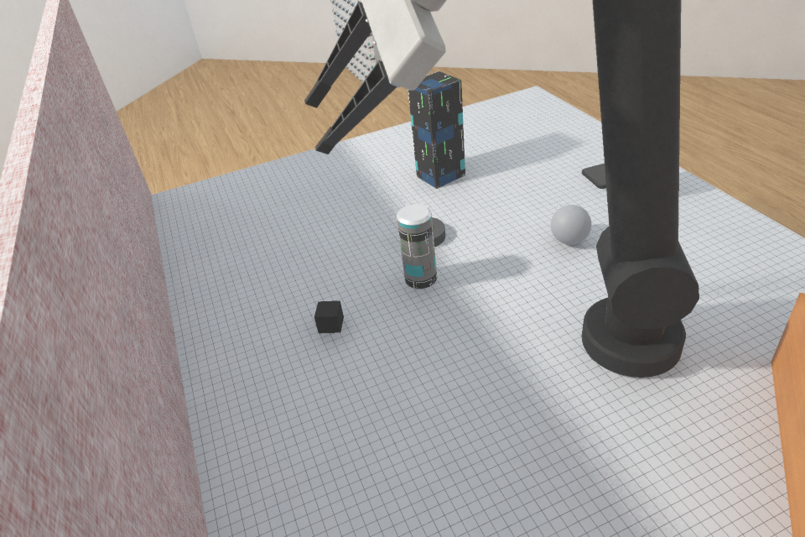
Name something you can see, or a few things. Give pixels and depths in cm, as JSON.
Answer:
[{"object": "box", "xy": [438, 129], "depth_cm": 112.4}, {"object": "cube", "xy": [329, 316], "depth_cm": 88.3}]

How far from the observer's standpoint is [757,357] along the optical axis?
78.6cm

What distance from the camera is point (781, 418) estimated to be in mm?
700

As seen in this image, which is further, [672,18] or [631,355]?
[631,355]

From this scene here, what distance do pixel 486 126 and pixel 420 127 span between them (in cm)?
29.9

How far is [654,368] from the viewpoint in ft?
2.510

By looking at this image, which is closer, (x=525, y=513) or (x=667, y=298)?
(x=525, y=513)

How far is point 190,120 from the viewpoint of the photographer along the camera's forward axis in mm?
3553

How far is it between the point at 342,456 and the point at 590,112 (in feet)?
9.155

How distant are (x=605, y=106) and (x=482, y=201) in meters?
0.542

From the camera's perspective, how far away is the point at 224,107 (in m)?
3.651

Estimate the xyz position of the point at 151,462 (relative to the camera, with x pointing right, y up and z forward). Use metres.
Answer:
(-0.226, -0.175, 0.536)

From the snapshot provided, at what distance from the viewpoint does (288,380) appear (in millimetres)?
839

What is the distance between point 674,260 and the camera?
68.8 centimetres

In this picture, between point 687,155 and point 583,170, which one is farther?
point 687,155

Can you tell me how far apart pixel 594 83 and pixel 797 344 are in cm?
298.6

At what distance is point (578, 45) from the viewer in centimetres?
343.1

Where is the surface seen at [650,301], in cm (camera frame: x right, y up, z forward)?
(29.4, -3.9, 70.8)
